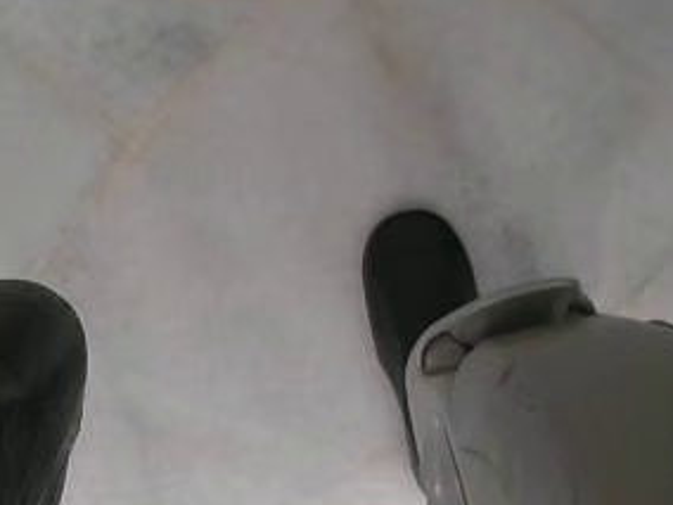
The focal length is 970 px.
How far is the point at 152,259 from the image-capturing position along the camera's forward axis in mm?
599

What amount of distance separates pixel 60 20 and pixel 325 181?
0.190m

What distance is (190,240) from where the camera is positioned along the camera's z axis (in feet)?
1.958

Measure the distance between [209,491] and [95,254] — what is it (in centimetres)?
16.7

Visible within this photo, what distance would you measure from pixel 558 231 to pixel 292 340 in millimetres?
177

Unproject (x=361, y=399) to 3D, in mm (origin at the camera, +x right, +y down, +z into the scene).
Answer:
(16, 92, 603)

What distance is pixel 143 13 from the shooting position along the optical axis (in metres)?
0.586

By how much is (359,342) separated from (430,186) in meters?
0.106

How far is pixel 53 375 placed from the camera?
0.089 meters

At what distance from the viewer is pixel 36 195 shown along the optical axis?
0.598 m

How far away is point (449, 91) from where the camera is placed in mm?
586

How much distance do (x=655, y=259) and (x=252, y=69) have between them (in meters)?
0.274

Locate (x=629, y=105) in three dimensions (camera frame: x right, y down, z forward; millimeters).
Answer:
(178, -89, 585)

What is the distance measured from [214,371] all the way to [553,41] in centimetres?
29.1

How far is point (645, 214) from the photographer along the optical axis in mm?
591

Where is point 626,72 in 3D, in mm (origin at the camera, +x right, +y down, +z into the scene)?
(176, -109, 584)

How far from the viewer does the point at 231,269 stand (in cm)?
59.8

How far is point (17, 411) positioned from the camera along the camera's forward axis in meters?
0.079
